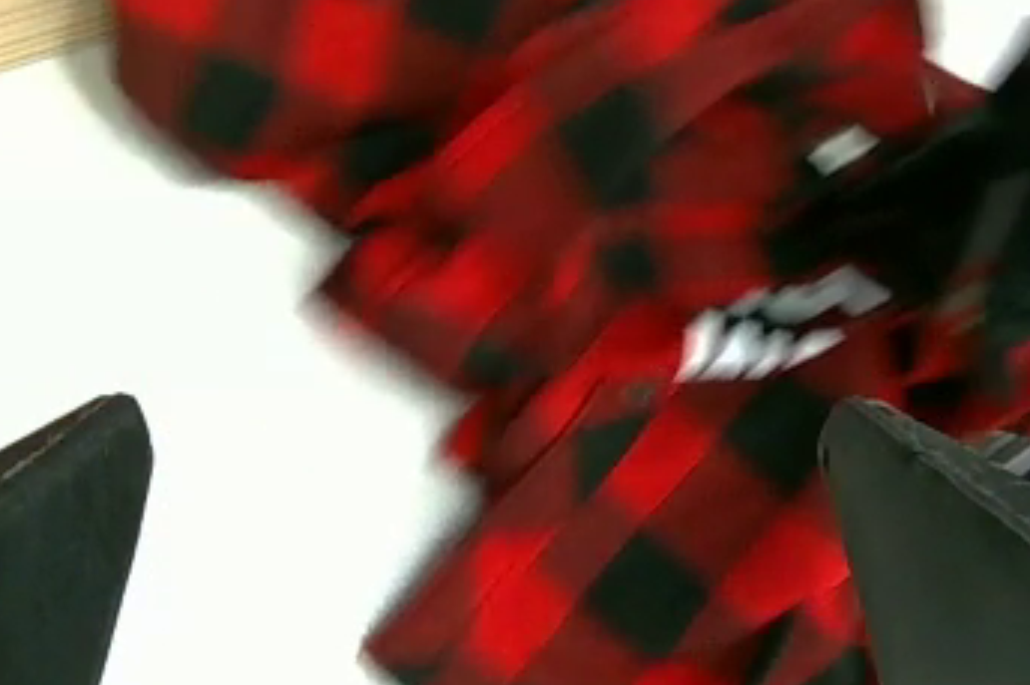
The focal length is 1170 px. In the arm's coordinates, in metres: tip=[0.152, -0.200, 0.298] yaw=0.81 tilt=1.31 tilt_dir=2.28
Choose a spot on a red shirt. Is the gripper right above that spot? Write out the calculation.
Red shirt: at (567, 246)
Spot straight below the gripper: (195, 669)
Offset right in the image ≈ 0.101 m
Offset up in the image ≈ 0.142 m
Image right, in the arm's axes = (cos(yaw), sin(yaw)) = (cos(0.81), sin(0.81)) = (0.689, 0.724)
Image up, in the arm's axes = (-sin(yaw), cos(yaw)) = (-0.724, 0.689)
Move = offset right × image right + offset up × image up = 0.101 × (0.689, 0.724) + 0.142 × (-0.724, 0.689) = (-0.033, 0.171) m
Target = tip + move = (0.152, -0.200) + (-0.033, 0.171) = (0.119, -0.029) m
Distance to move = √((-0.033)² + 0.171²) = 0.174 m
Lined up (within 0.02 m)? 0.174 ≥ 0.02, so no
